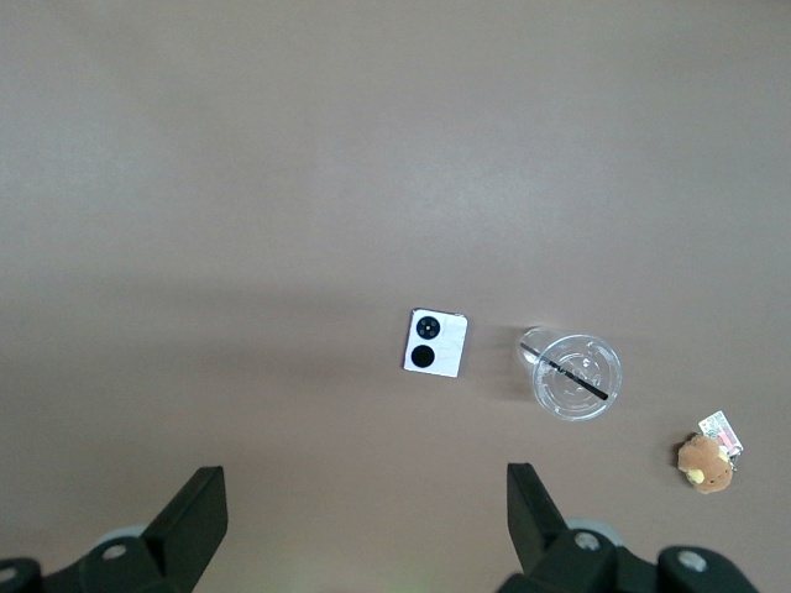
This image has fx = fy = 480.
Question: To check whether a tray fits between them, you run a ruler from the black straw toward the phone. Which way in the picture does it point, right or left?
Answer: left

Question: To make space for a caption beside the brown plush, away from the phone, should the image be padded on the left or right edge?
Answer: right

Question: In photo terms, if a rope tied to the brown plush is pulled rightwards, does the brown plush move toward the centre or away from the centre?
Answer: away from the centre

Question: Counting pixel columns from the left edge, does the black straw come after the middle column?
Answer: yes

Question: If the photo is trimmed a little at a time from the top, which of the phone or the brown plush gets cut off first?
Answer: the phone

